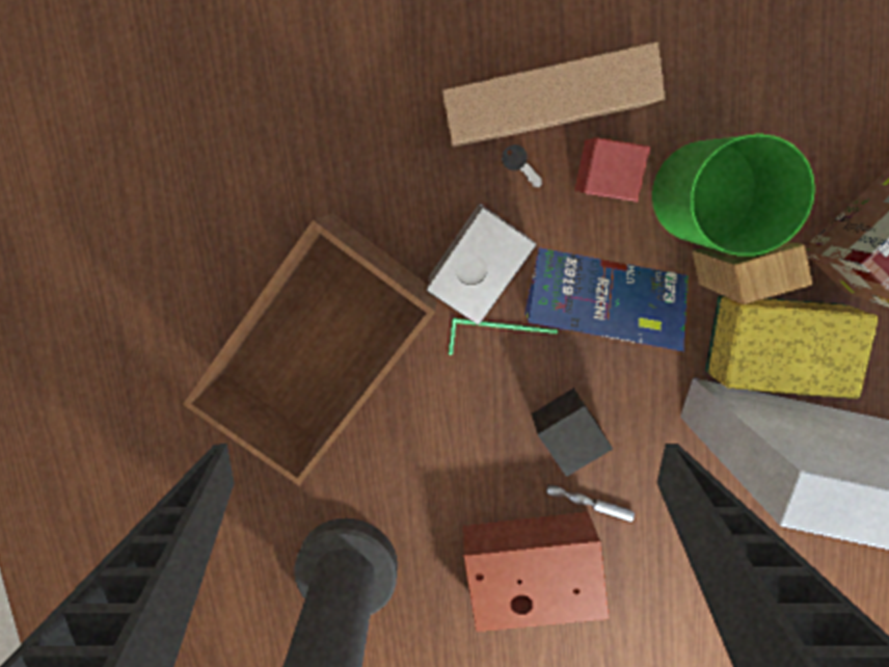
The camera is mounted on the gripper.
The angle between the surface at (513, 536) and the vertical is 0 degrees.
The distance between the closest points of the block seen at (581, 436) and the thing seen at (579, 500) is 29 mm.
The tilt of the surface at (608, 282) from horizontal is 29 degrees.
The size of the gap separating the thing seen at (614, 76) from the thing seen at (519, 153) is 8 mm.
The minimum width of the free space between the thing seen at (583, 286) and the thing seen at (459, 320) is 8 mm.
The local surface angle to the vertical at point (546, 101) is 90 degrees.
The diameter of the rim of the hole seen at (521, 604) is 19 mm.
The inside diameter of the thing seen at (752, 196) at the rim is 74 mm.
